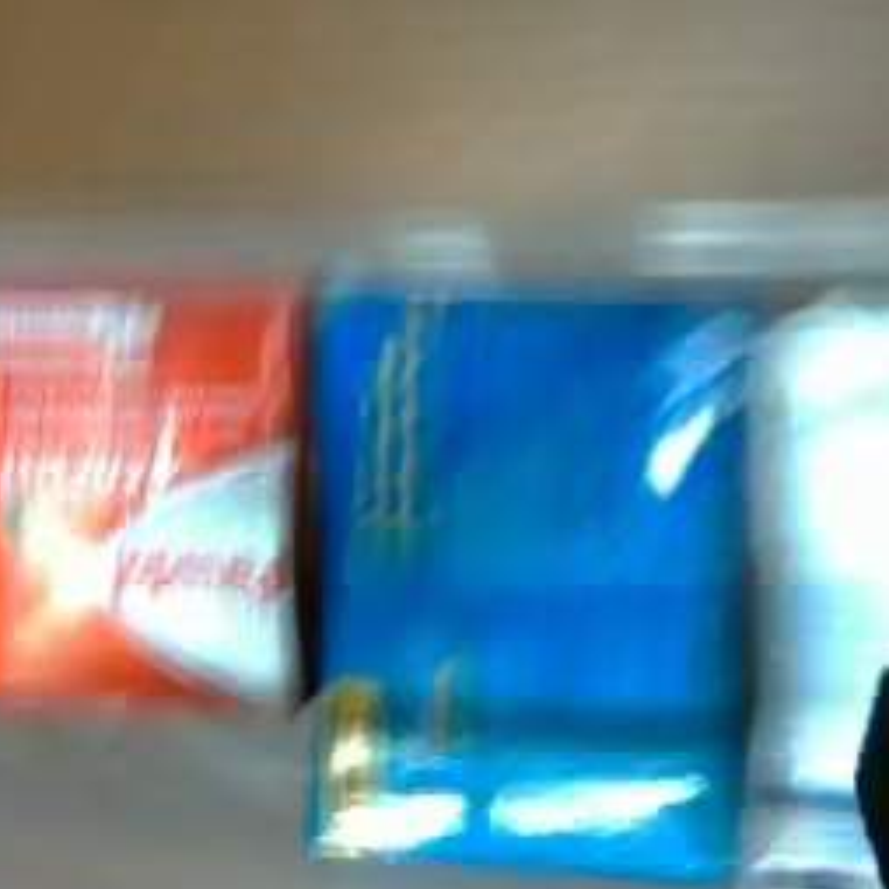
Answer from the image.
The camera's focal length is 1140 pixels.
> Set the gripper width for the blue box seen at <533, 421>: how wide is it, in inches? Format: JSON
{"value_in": 3.2}
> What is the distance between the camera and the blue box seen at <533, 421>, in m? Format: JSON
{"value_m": 0.226}
